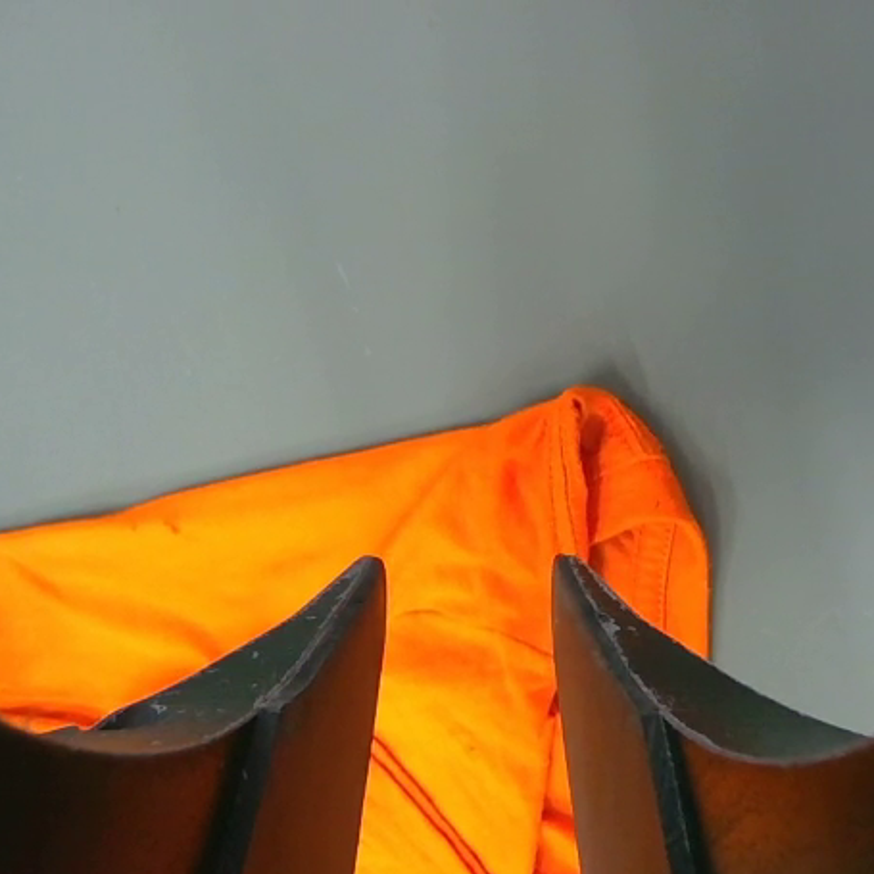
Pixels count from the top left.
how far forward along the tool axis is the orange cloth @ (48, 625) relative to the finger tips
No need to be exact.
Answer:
About 13 centimeters.
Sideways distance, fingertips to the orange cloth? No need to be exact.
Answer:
Left: 25 centimeters.
